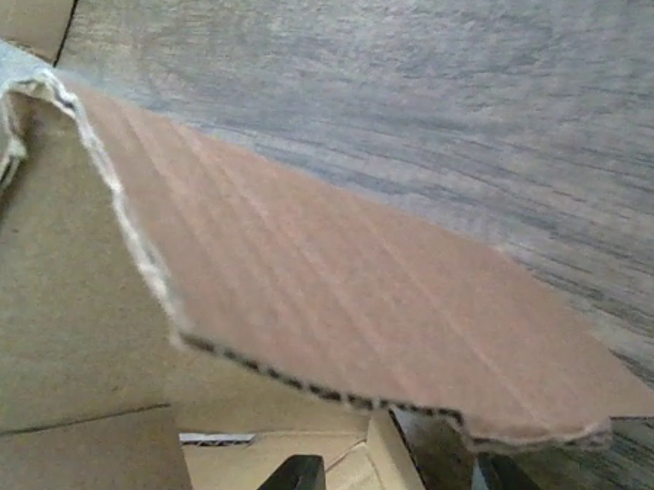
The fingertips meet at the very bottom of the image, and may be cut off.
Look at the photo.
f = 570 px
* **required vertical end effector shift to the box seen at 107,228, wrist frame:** up: 4.8 centimetres
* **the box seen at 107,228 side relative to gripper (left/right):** left
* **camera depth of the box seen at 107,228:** 6.9 centimetres
